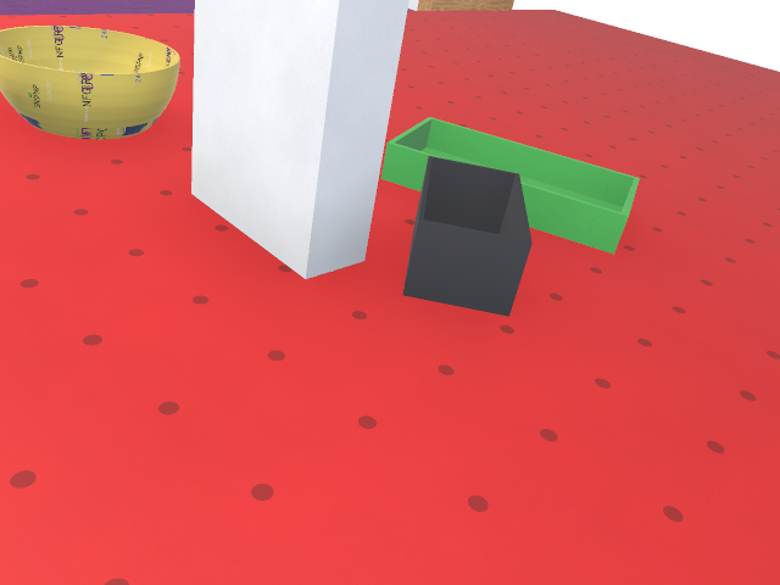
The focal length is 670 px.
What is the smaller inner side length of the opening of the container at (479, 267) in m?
0.03 m
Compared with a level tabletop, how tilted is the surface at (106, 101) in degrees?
75°
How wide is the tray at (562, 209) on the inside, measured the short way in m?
0.05 m
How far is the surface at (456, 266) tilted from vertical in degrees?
0°
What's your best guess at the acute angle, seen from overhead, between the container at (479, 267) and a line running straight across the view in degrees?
84°
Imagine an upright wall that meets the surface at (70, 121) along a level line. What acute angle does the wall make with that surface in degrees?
30°
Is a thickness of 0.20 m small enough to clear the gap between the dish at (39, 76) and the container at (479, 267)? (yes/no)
no
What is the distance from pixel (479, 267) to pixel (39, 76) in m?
0.20 m
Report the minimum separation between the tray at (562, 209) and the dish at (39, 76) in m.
0.10 m
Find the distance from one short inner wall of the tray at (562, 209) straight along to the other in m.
0.11 m
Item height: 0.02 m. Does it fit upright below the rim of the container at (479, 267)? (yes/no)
yes
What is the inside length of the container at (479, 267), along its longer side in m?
0.06 m
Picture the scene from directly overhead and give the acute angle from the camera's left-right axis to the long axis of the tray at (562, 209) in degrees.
23°
